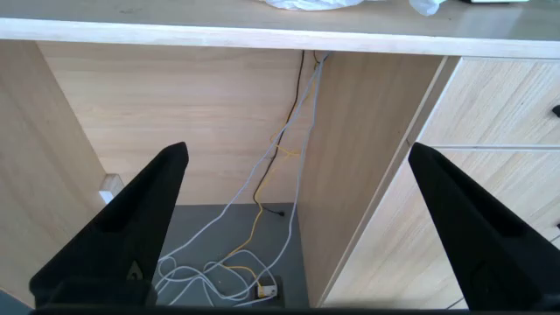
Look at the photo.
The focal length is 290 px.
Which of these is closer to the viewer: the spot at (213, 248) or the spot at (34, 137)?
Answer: spot at (34, 137)
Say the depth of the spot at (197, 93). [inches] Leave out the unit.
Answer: 36.2
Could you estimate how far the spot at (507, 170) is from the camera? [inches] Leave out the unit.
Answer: 16.9
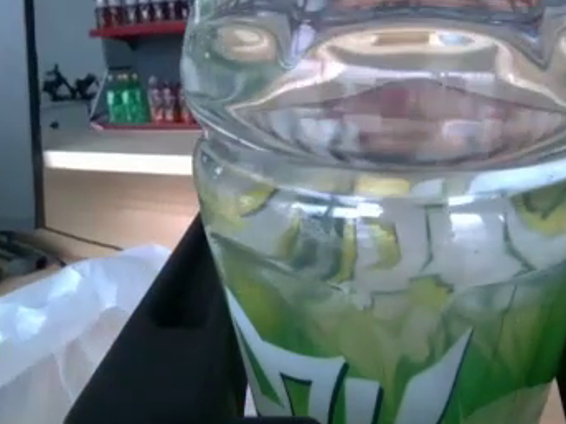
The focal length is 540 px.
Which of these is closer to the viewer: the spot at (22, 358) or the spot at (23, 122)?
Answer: spot at (22, 358)
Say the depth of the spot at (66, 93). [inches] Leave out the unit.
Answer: 142.0
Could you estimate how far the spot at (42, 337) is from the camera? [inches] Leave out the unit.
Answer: 12.6
